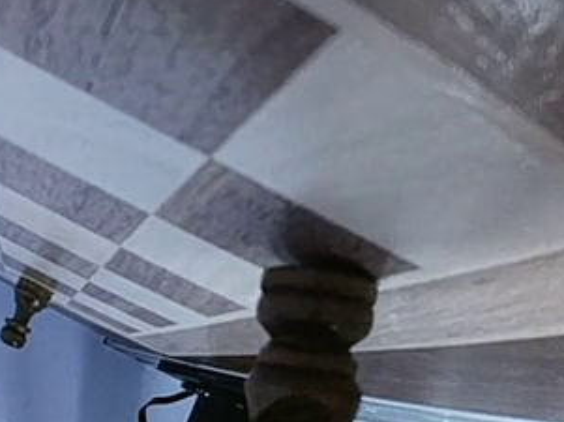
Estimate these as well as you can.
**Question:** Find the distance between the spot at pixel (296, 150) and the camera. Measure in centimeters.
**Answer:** Its depth is about 6.1 centimeters.

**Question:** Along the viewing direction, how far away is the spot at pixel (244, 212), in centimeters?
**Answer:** Around 8.2 centimeters.

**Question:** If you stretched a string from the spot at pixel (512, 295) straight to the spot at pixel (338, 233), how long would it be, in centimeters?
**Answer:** It comes to 2.3 centimeters.

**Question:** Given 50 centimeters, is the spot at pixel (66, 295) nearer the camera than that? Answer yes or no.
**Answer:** Yes.

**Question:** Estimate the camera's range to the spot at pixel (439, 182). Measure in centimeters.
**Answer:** It's roughly 5.7 centimeters from the lens.

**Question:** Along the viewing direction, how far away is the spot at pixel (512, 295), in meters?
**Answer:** It's roughly 0.076 meters from the lens.

